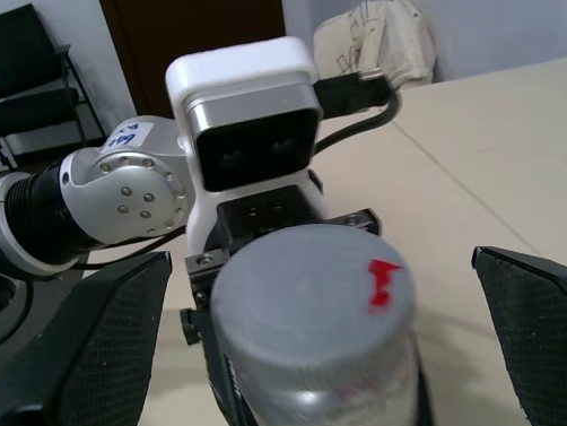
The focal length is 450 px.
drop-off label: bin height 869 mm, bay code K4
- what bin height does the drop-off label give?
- The label gives a bin height of 869 mm.
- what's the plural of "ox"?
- oxen
- Estimate the distance between the camera and the spot at pixel column 188, row 114. (Unit: mm)
- about 135 mm
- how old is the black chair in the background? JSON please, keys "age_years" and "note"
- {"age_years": null, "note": "can't tell the chair's age from a photo"}
- How far from the camera would you say the grey lid located at column 313, row 300 is? (Unit: mm)
- about 91 mm
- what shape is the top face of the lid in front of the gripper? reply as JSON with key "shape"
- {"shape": "round"}
- Camera-to-spot at pixel column 252, row 249 range? (Unit: mm)
- about 112 mm
- Please estimate how far the grey lid located at column 313, row 300 lies from the spot at pixel column 137, row 202. (Unit: mm)
- about 167 mm
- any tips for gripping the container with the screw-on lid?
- Grip it evenly around the sides with gentle force and keep it upright in case it isn't empty.
